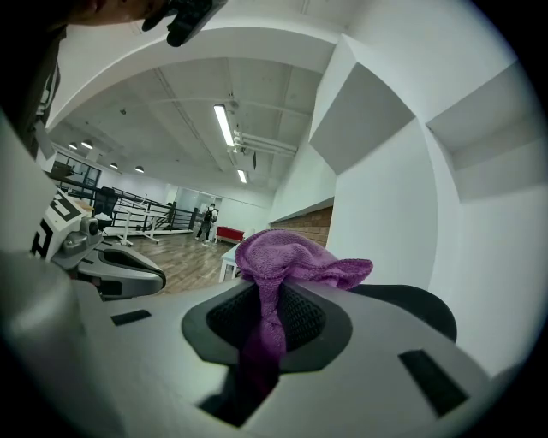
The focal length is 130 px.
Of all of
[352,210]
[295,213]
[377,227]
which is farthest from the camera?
[295,213]

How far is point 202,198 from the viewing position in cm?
459.4

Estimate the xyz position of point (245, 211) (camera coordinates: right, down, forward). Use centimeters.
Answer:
(-89.3, -6.6, 465.4)

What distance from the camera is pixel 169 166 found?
3.982 metres

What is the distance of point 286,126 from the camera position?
2130 mm

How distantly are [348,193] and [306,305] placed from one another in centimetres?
47.0

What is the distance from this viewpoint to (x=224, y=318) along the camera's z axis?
6.2 centimetres

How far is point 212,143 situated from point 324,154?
378.7 cm

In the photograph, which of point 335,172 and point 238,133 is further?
point 238,133

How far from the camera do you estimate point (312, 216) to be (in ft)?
4.030

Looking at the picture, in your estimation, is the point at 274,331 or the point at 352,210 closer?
the point at 274,331

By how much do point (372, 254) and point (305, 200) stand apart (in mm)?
929

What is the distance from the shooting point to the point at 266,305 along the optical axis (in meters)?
0.095

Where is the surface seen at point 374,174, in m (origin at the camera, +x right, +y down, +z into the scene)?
(0.304, -0.112, 0.303)

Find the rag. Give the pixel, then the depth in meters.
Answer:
(292, 256), 0.104 meters

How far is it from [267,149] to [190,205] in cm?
373.6

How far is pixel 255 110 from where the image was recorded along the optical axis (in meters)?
2.042

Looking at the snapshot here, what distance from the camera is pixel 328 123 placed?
1.284 feet
